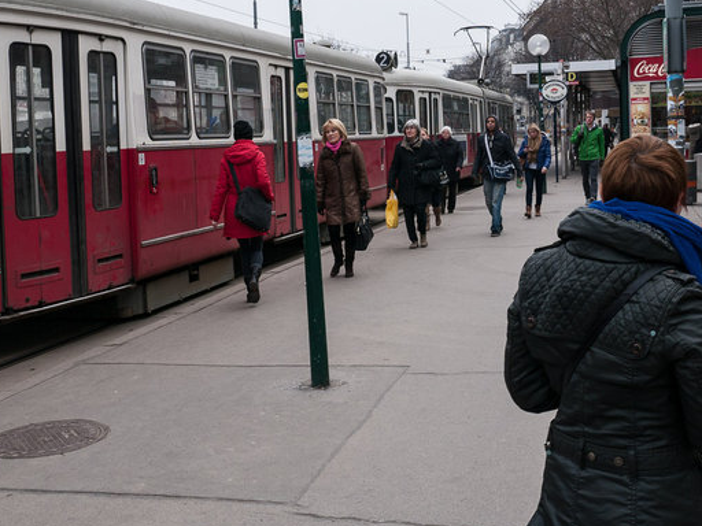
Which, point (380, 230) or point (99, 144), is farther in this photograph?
point (380, 230)

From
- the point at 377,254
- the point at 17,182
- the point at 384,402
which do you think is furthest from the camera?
the point at 377,254

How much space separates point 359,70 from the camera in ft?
59.3

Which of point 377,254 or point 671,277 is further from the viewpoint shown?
point 377,254

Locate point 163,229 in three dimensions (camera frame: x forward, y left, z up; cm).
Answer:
(1041, 181, 33)

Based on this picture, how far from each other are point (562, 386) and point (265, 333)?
657cm

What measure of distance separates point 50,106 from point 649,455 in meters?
7.27

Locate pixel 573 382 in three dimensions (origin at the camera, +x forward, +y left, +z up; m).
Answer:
(2.54, -0.52, -0.28)

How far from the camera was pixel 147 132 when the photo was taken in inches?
399

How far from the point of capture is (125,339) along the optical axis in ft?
30.1

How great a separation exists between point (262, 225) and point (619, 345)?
8.15 m

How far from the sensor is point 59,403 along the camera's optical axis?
7.03 m

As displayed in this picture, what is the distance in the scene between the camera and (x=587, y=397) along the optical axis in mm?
2508

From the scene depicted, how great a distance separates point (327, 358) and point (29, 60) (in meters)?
3.63

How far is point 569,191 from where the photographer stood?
26.0m

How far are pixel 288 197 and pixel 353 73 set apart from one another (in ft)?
14.0

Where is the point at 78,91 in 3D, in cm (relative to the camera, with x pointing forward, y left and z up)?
(908, 231, 147)

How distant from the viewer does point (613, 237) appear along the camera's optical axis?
2453 mm

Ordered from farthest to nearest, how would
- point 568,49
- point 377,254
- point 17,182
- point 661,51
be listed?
point 568,49, point 661,51, point 377,254, point 17,182

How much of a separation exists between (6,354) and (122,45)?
9.61ft

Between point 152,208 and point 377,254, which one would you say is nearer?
point 152,208

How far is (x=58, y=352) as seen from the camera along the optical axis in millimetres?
9046

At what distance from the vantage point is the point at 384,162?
65.4ft
